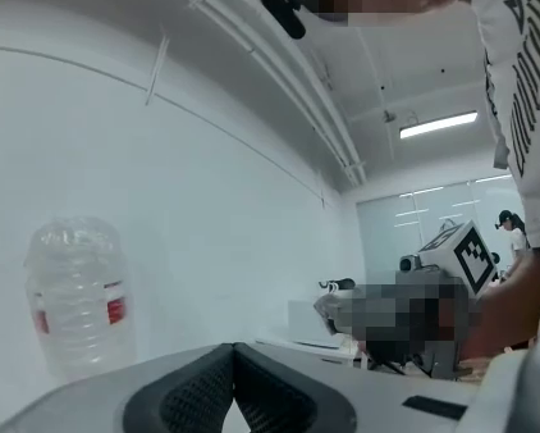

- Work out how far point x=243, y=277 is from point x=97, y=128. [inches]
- 42.4 inches
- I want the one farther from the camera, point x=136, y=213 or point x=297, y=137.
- Point x=297, y=137
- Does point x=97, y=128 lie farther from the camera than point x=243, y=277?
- No
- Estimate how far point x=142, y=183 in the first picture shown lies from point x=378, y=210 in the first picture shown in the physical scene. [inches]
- 137.5 inches
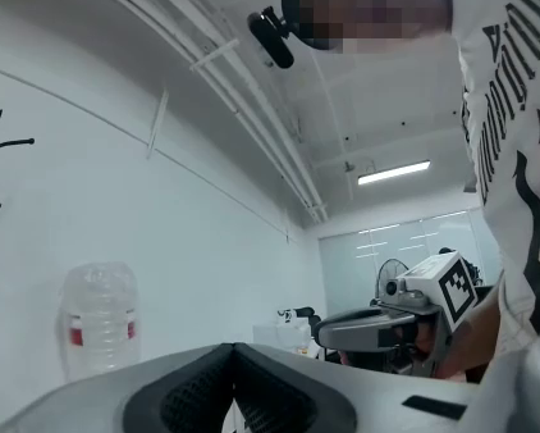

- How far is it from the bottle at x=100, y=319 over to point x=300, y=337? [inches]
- 44.0 inches
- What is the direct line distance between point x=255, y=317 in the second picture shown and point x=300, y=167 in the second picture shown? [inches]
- 68.2 inches
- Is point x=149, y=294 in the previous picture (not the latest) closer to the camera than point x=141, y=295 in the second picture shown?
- Yes
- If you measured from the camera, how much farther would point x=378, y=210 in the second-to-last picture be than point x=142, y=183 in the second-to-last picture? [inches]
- 99.6 inches
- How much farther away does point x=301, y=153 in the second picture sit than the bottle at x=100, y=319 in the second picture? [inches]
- 87.6 inches
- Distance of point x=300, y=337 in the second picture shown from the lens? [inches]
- 43.2 inches
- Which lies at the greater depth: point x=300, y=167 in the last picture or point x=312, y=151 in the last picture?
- Point x=312, y=151 in the last picture
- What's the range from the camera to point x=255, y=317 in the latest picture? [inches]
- 65.1 inches
